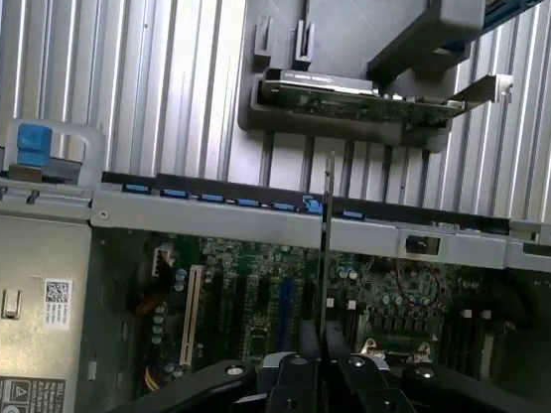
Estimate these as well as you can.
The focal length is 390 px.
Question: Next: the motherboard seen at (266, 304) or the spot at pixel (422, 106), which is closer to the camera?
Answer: The spot at pixel (422, 106).

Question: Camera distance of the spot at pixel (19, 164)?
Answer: 195 mm.

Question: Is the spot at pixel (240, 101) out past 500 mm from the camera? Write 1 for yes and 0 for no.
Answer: 0

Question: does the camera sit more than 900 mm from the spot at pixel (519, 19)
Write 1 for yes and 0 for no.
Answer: 0

